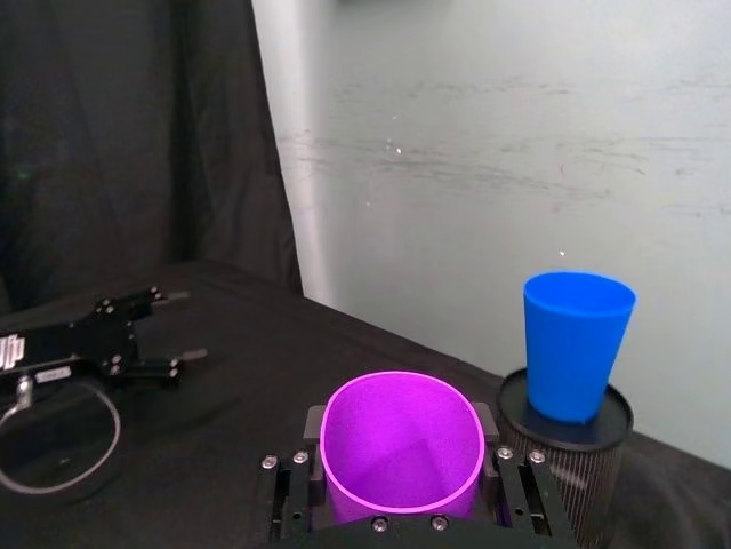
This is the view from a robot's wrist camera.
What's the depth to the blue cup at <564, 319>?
~25.1 cm
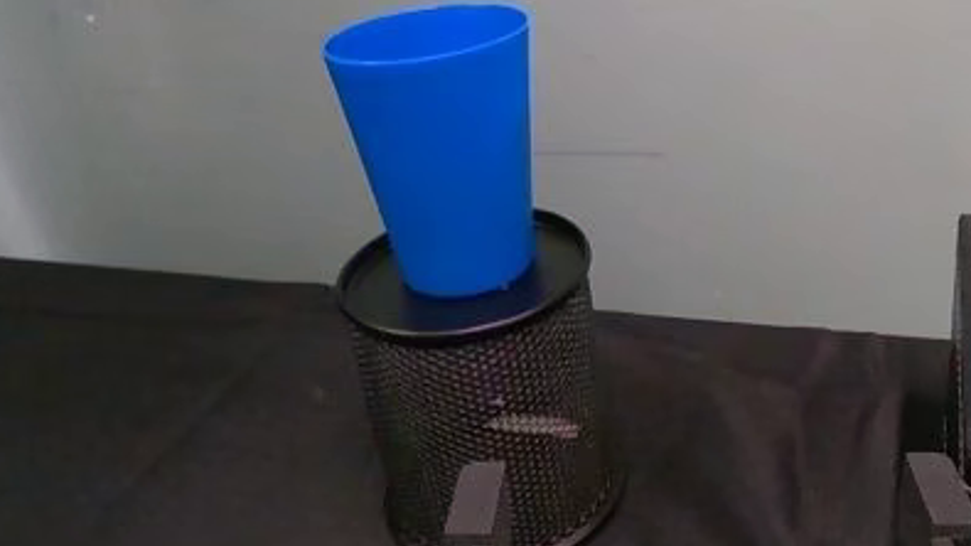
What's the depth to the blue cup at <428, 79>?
~26.8 cm
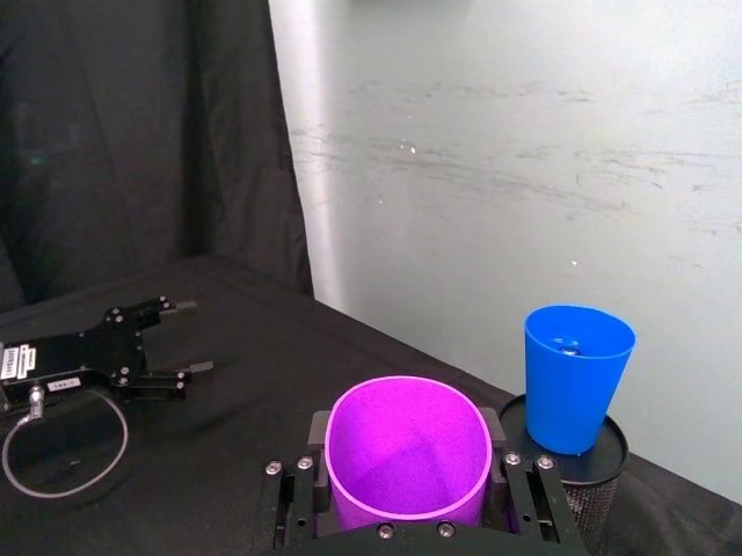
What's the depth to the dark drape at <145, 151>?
~78.3 cm
